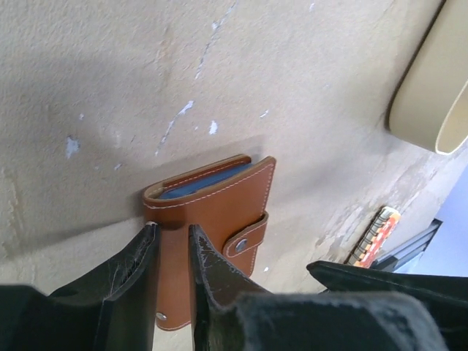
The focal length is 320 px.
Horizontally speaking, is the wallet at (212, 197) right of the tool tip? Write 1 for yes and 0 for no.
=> 1
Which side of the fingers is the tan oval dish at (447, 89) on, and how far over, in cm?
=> right 19.5 cm
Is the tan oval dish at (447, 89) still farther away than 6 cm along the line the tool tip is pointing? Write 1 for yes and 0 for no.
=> 1
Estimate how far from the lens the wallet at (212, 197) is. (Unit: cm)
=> roughly 15.7 cm
